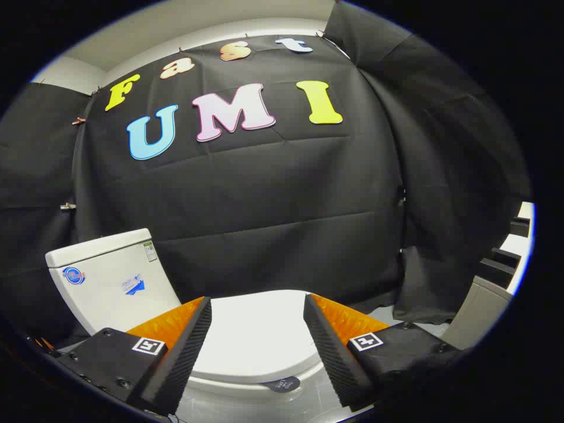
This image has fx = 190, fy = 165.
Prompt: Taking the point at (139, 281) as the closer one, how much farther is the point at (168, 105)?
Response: 37.6 cm.

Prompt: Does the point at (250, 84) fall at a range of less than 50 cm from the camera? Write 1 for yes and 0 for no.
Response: 0

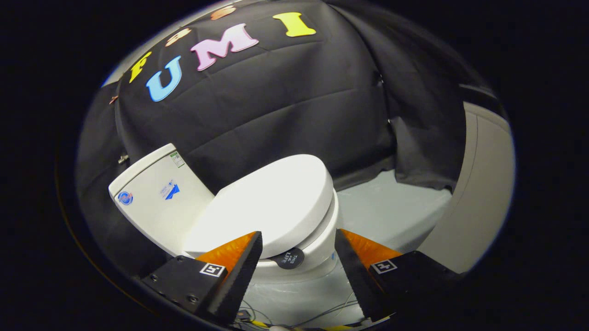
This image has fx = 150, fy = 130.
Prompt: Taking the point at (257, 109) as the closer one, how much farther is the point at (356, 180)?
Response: 22.7 cm.

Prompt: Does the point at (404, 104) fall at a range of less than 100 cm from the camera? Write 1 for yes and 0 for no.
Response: 1

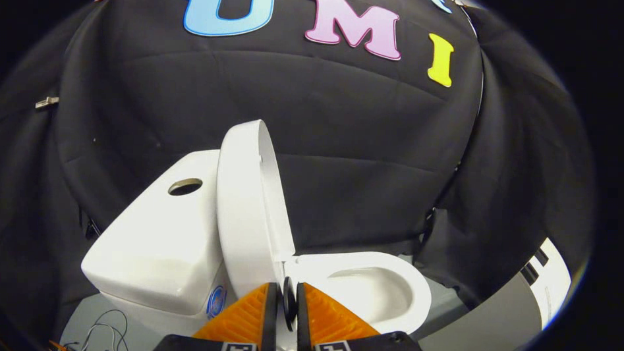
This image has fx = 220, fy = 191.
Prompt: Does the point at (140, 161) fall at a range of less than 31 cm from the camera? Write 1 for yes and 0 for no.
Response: 0

